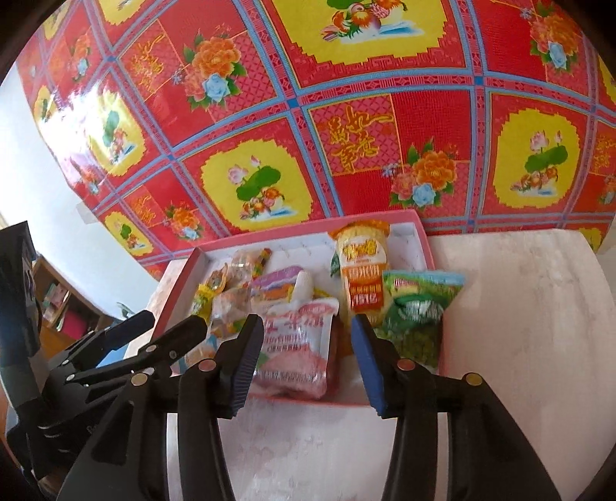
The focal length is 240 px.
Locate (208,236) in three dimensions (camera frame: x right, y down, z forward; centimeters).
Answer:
(-13.6, -3.0, 30.3)

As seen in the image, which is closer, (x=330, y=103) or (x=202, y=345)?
(x=330, y=103)

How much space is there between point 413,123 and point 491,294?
0.157 m

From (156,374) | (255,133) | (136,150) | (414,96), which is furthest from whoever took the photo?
(136,150)

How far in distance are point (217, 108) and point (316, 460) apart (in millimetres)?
291

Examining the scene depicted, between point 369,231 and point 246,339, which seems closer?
point 246,339

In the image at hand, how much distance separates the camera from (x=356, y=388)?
15.5 centimetres

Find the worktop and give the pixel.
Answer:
[519,308]

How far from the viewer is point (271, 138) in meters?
0.184

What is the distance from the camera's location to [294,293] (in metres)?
0.191

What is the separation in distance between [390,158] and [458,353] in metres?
0.166

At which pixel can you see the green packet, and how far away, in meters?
(417, 312), 0.130 meters

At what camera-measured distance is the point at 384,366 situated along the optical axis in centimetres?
7.5

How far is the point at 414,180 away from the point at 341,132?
0.252 ft

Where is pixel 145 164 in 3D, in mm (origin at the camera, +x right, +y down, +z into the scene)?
(-194, -112, 218)

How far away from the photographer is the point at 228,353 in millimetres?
83

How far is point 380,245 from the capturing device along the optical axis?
6.77 inches

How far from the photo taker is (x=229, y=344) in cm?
8.9

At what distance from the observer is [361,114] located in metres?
0.155
